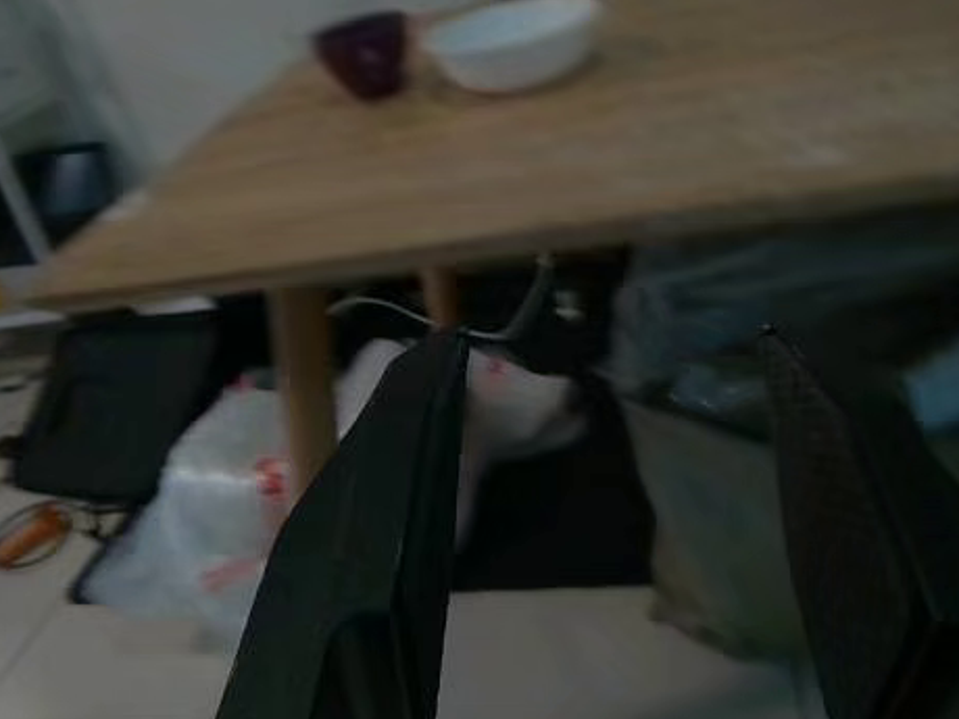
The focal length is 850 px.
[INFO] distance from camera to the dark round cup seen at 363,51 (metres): 0.723
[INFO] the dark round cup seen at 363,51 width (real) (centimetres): 7.1
